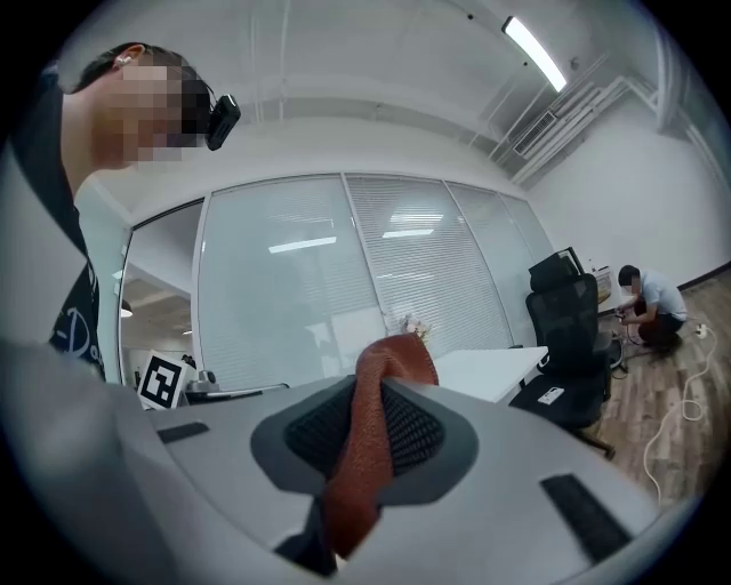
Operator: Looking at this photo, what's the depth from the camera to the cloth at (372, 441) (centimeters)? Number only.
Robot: 8.5
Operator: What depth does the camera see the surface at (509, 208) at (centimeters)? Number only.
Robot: 198.9
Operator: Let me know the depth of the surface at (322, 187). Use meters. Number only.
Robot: 1.251
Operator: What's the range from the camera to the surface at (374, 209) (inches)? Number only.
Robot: 51.0
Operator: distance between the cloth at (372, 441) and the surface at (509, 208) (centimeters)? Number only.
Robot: 313.5
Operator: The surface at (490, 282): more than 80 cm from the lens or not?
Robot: Yes.
